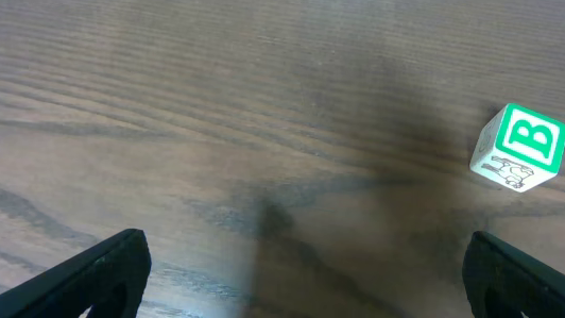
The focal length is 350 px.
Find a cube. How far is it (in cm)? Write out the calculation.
Pixel: (516, 159)
Endpoints: (505, 185), (535, 112)
Apparent span = √((535 − 505)² + (185 − 112)²) = 79 px
True span ≈ 4.0 cm
Depth = focal length × true span / apparent span = 350 × 4.0 / 79 = 17.7 cm
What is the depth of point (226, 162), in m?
0.195
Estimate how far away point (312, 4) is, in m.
0.245
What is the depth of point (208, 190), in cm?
18.8
